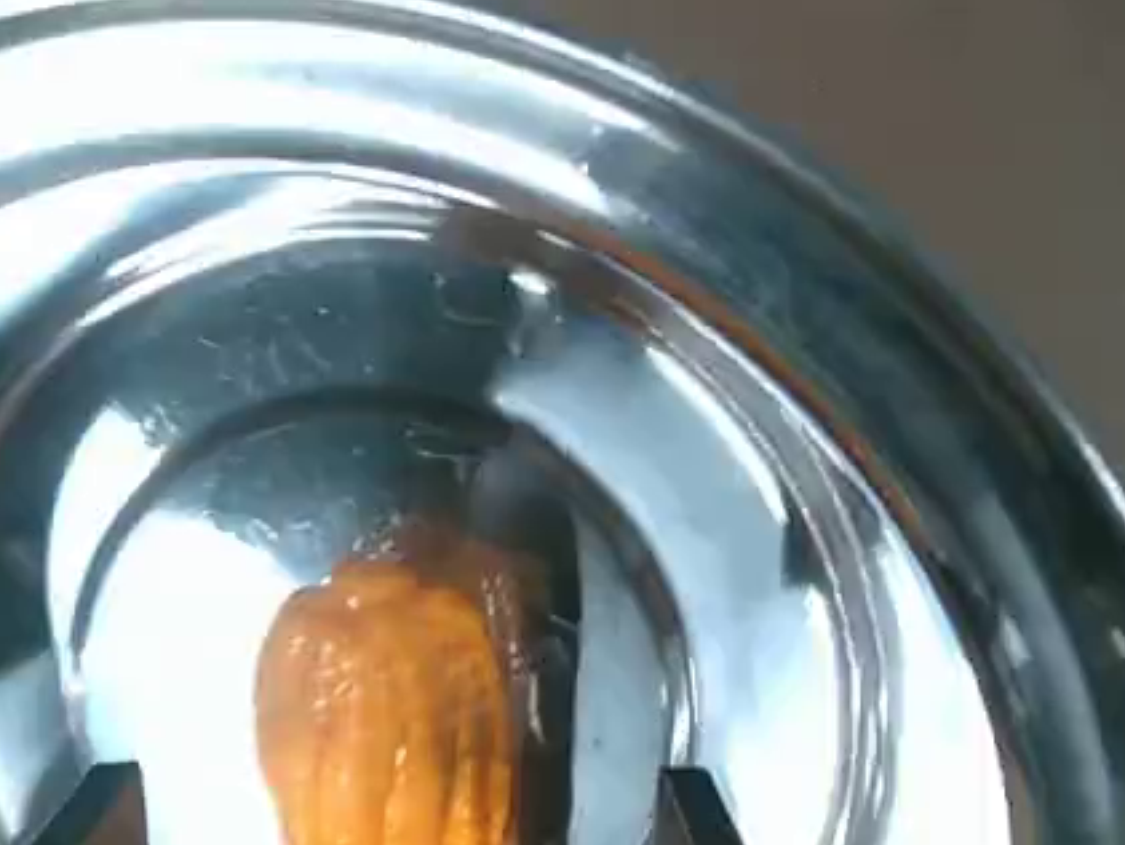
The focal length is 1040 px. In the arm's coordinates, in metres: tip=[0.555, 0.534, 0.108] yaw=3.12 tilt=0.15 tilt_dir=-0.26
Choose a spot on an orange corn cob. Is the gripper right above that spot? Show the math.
Orange corn cob: pixel (396, 744)
Going straight down, the gripper lands at: (424, 751)
Gap right in the picture ~ -0.004 m
Gap up in the picture ~ 0.001 m
Picture right, in the arm's axes = (cos(yaw), sin(yaw)) = (cos(3.12), sin(3.12)) = (-1.000, 0.022)
Picture up, in the arm's axes = (-sin(yaw), cos(yaw)) = (-0.022, -1.000)
Move = gap right * picture right + gap up * picture up = -0.004 * (-1.000, 0.022) + 0.001 * (-0.022, -1.000) = (0.004, -0.001) m
New position = tip + move = (0.555, 0.534) + (0.004, -0.001) = (0.559, 0.533) m
Distance to move = sqrt(0.004**2 + (-0.001)**2) = 0.004 m
Lined up (within 0.02 m)? 0.004 < 0.02, so yes
